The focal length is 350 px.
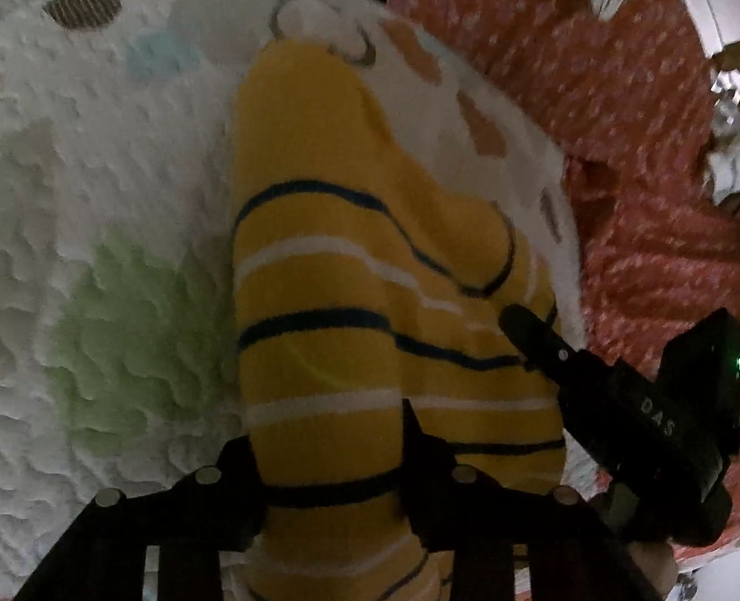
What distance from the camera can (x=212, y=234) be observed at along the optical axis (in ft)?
0.499

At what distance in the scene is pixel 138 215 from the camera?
0.131m

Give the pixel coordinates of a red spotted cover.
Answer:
[647, 210]

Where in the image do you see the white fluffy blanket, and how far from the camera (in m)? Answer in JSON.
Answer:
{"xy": [56, 254], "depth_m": 0.105}

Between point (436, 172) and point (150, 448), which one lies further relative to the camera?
point (436, 172)

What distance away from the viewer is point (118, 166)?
12.8 cm

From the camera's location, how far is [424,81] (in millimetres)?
305

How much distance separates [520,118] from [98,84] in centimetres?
52.9

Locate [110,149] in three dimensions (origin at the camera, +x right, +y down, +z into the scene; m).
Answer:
(-0.127, -0.079, 0.125)

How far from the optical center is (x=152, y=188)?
137 millimetres

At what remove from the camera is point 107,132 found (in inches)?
4.92

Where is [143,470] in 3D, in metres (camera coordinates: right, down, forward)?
(-0.095, 0.072, 0.112)

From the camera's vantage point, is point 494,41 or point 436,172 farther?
point 494,41

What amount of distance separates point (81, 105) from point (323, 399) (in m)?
0.197

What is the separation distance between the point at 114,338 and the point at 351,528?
0.119 m

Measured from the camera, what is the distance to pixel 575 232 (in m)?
0.524

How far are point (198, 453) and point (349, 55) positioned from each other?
308mm

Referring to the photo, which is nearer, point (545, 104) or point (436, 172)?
point (436, 172)

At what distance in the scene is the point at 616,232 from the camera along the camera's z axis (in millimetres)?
494
